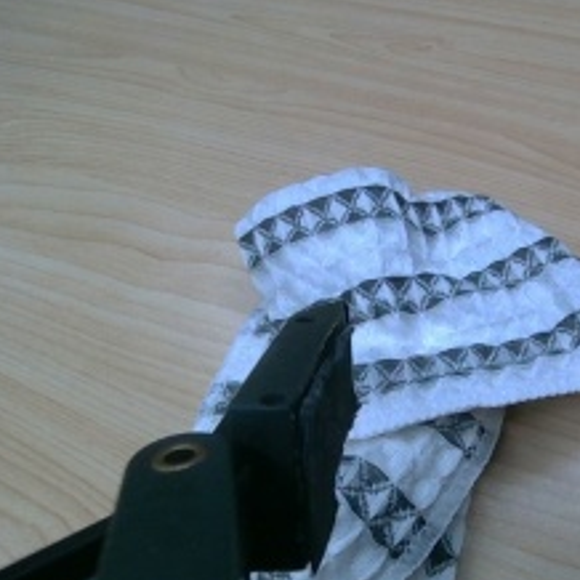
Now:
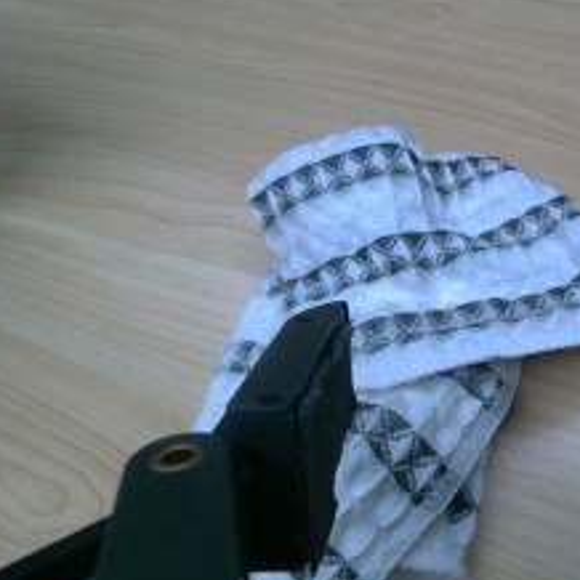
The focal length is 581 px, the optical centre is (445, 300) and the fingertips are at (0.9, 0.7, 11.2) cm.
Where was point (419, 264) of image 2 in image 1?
[403, 308]
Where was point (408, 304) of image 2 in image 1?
[391, 349]
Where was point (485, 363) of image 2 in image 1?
[466, 412]
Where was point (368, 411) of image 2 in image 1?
[346, 464]
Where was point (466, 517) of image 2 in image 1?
[445, 569]
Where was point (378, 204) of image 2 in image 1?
[362, 247]
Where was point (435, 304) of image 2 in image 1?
[418, 349]
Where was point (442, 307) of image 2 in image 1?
[426, 352]
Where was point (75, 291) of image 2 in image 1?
[63, 327]
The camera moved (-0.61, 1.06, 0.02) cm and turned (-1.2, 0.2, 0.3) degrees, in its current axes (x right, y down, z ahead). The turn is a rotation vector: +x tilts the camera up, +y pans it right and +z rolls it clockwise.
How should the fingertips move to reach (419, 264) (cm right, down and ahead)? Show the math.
Same point in image 1: (403, 308)
Lens distortion: small
Without the rotation = (403, 308) rotated by (1.2, -0.2, -0.3) degrees = (401, 296)
Parallax in y = 296 - 264 = 32 px
Pixels from centre = 296 - 300 = -4 px
Depth = (focal length · move down - pixels from centre · move ahead) / parallax = (581 · 1.06 - (-4) · 0.02) / 32 = (615.86 - (-0.08)) / 32 = 615.94 / 32 = 19.2 cm
Right of the camera = (x - centre x) · depth / focal length = (419 - 445) · 19.2 / 581 = -0.9 cm
Down from the camera = (y - centre y) · depth / focal length = (264 - 300) · 19.2 / 581 = -1.2 cm
Offset = (right, down, depth) - fingertips = (-0.9, -1.2, 19.2) - (0.9, 0.7, 11.2) = (-1.8, -1.9, 8.0) cm
If I closed now, would that point be between the fingertips? no
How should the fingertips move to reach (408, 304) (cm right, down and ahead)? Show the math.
Same point in image 1: (391, 349)
Lens distortion: small
Without the rotation = (391, 349) rotated by (1.2, -0.2, -0.3) degrees = (389, 337)
Parallax in y = 337 - 304 = 33 px
Pixels from centre = 337 - 300 = 37 px
Depth = (focal length · move down - pixels from centre · move ahead) / parallax = (581 · 1.06 - 37 · 0.02) / 33 = (615.86 - 0.74) / 33 = 615.12 / 33 = 18.6 cm
Right of the camera = (x - centre x) · depth / focal length = (408 - 445) · 18.6 / 581 = -1.2 cm
Down from the camera = (y - centre y) · depth / focal length = (304 - 300) · 18.6 / 581 = 0.1 cm
Offset = (right, down, depth) - fingertips = (-1.2, 0.1, 18.6) - (0.9, 0.7, 11.2) = (-2.1, -0.6, 7.4) cm
If I closed now, would that point be between the fingertips? no
